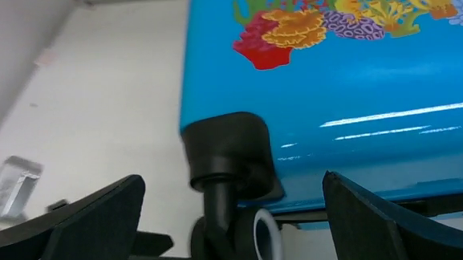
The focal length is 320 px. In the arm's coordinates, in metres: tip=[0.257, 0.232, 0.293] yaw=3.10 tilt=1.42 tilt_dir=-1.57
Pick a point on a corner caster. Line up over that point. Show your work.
Corner caster: at (246, 253)
Where the gripper would land: (274, 232)
Error right in the image ≈ -0.014 m
Error up in the image ≈ -0.019 m
Image right, in the arm's axes = (cos(yaw), sin(yaw)) = (cos(3.10), sin(3.10)) = (-0.999, 0.042)
Image up, in the arm's axes = (-sin(yaw), cos(yaw)) = (-0.042, -0.999)
Move = error right · image right + error up · image up = -0.014 · (-0.999, 0.042) + (-0.019) · (-0.042, -0.999) = (0.015, 0.018) m
New position = tip + move = (0.257, 0.232) + (0.015, 0.018) = (0.272, 0.250) m
Distance to move = √(0.015² + 0.018²) = 0.023 m
Lined up to begin with (within 0.02 m)? 0.023 ≥ 0.02, so no
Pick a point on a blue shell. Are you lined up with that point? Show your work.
Blue shell: at (347, 104)
Where the gripper would land: (274, 232)
Error right in the image ≈ 0.062 m
Error up in the image ≈ 0.061 m
Image right, in the arm's axes = (cos(yaw), sin(yaw)) = (cos(3.10), sin(3.10)) = (-0.999, 0.042)
Image up, in the arm's axes = (-sin(yaw), cos(yaw)) = (-0.042, -0.999)
Move = error right · image right + error up · image up = 0.062 · (-0.999, 0.042) + 0.061 · (-0.042, -0.999) = (-0.065, -0.058) m
New position = tip + move = (0.257, 0.232) + (-0.065, -0.058) = (0.192, 0.174) m
Distance to move = √((-0.065)² + (-0.058)²) = 0.087 m
Lined up (within 0.02 m)? 0.087 ≥ 0.02, so no
